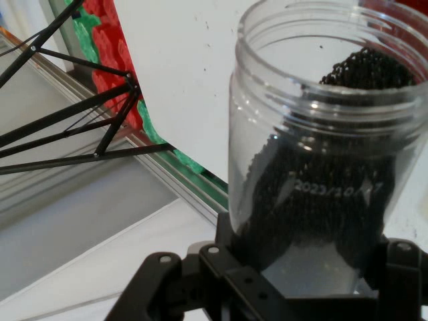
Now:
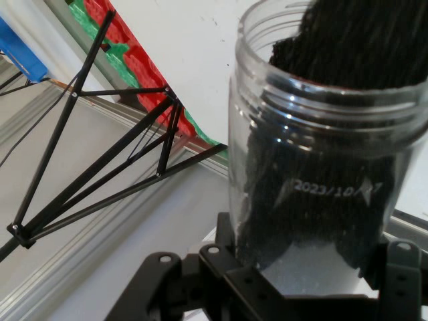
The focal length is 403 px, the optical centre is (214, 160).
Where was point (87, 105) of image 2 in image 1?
[32, 67]
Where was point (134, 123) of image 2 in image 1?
[79, 99]
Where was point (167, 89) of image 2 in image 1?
[129, 75]
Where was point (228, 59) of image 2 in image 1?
[206, 63]
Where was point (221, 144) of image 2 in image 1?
[167, 144]
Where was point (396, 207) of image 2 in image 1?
hidden
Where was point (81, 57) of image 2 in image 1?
[48, 17]
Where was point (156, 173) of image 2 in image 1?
[94, 153]
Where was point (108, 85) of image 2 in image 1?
[65, 52]
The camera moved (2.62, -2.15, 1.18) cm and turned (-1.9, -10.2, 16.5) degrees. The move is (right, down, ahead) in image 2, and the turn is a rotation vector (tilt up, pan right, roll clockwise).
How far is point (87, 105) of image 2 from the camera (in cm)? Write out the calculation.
In image 1: (32, 67)
Lens distortion: small
Corrected for the turn = (32, 67) rotated by (1.9, 10.2, -16.5) degrees = (92, 102)
Parallax in x = 92 - 87 = 5 px, too small to triangulate
Estimated depth ≈ 195.2 cm
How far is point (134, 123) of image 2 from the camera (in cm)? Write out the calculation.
In image 1: (79, 99)
Lens distortion: small
Corrected for the turn = (79, 99) rotated by (1.9, 10.2, -16.5) degrees = (141, 118)
Parallax in x = 141 - 134 = 7 px, too small to triangulate
Estimated depth ≈ 145.3 cm
